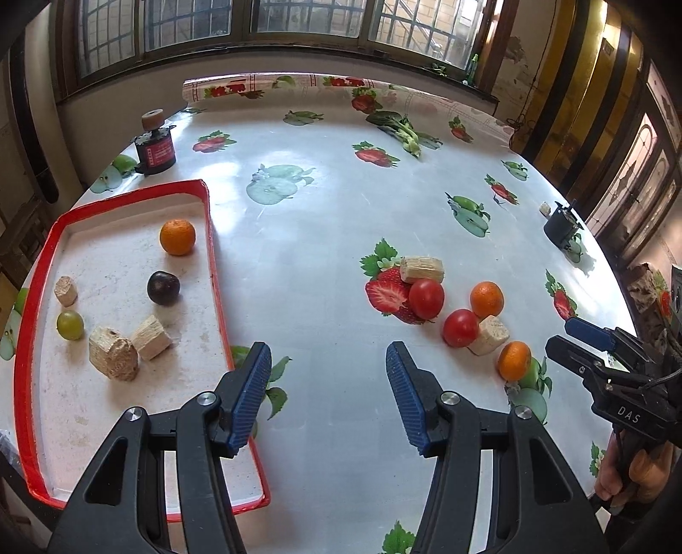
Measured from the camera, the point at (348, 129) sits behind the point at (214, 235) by 201 mm.
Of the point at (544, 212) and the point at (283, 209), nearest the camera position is the point at (283, 209).
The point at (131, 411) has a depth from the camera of 61 mm.
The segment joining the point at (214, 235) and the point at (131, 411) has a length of 207 mm.
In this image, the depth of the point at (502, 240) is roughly 306 mm.
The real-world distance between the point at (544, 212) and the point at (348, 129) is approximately 438 mm.
